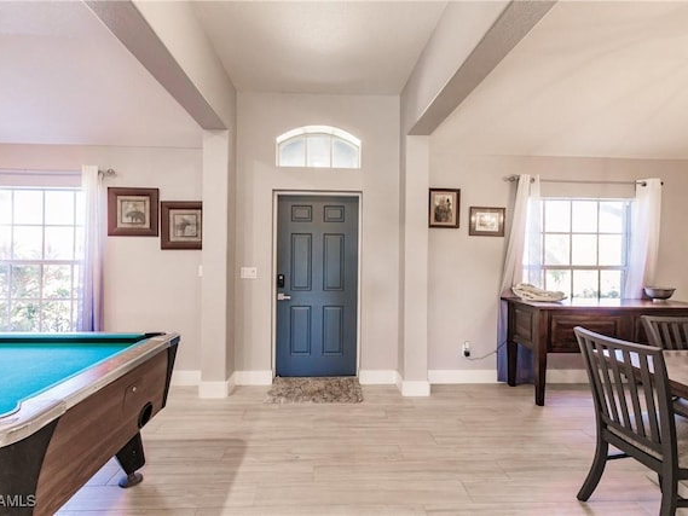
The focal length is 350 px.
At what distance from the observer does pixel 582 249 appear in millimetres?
3885

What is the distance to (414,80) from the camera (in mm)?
3078

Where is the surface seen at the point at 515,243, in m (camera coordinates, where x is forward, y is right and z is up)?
(3.59, 1.76, 0.15)

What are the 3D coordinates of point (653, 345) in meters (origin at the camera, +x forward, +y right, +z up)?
(2.30, 2.02, -0.57)

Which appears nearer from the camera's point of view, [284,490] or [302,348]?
[284,490]

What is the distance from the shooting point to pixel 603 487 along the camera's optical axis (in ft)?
6.56

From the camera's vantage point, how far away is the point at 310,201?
3.61 m

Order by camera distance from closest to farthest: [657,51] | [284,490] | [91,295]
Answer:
[284,490]
[657,51]
[91,295]

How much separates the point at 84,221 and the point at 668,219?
608 centimetres

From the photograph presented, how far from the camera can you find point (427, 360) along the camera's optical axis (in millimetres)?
3478

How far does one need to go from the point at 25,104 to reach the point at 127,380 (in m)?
3.01

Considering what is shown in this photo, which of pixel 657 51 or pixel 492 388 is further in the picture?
pixel 492 388

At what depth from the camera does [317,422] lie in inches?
106

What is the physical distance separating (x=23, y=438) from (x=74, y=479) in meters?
0.36

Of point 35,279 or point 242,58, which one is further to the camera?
point 35,279

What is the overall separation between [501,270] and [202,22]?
3.46 m

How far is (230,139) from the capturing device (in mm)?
3285

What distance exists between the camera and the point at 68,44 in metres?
2.61

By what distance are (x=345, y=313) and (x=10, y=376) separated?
2641mm

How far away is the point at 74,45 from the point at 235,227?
183 centimetres

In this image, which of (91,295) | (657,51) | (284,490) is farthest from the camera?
(91,295)

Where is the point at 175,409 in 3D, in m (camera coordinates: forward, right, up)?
(2.93, -1.43, -1.28)

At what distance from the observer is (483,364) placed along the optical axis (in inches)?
145
